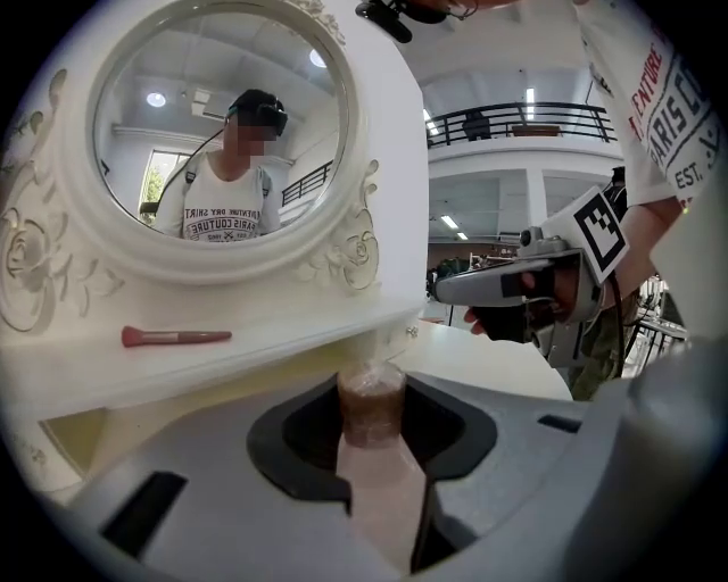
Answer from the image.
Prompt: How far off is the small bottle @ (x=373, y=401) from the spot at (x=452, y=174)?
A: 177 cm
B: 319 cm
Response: B

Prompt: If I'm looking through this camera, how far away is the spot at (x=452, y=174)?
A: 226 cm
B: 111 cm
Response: A

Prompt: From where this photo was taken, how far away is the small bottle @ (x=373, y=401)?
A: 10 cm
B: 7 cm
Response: B

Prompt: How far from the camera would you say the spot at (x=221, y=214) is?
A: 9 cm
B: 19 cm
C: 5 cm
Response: B

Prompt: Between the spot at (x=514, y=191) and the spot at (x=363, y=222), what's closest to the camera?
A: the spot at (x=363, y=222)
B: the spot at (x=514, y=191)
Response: A

